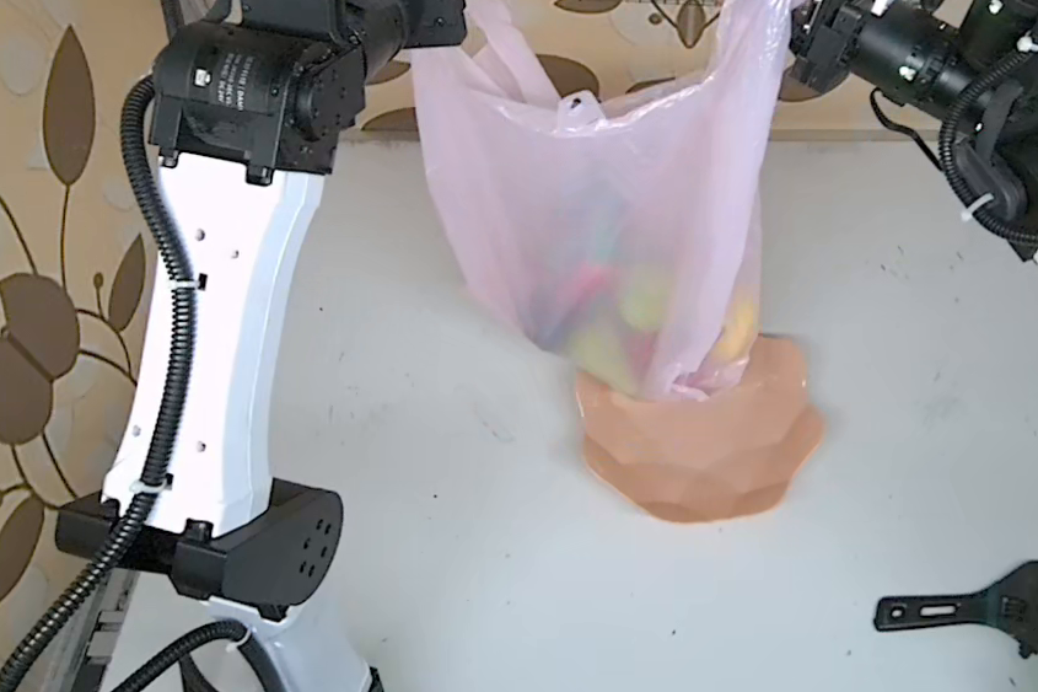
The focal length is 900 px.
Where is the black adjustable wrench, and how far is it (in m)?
(1016, 599), 0.834 m
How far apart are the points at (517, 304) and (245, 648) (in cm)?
38.1
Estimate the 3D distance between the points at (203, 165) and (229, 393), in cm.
10.9
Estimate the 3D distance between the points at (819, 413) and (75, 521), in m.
0.724
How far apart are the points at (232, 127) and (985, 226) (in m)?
0.413
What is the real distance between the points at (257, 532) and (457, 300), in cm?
40.4
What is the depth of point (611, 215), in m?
0.766
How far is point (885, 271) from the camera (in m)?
1.089
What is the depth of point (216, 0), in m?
0.460
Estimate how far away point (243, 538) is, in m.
0.443
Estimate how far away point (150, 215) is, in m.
0.416
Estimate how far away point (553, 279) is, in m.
0.828
